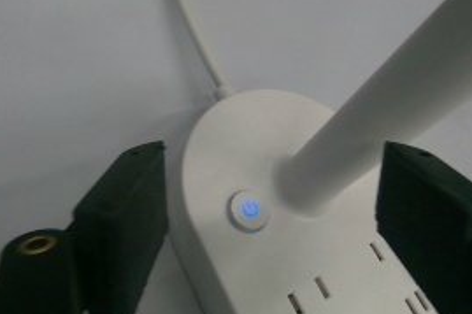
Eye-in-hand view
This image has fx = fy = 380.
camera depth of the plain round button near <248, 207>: 14 cm
